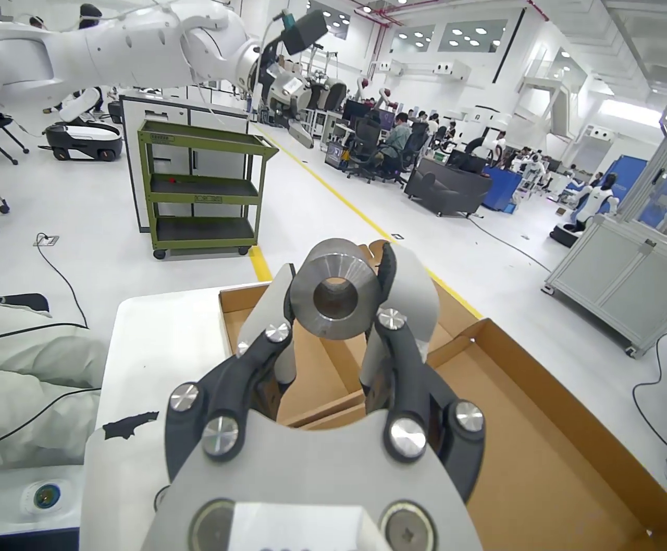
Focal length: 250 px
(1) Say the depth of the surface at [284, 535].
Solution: 4.1 cm
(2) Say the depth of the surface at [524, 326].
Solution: 181.0 cm
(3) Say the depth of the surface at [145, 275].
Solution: 143.8 cm
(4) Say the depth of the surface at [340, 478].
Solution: 5.1 cm
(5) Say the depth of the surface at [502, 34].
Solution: 435.5 cm
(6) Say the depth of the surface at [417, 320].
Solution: 9.1 cm
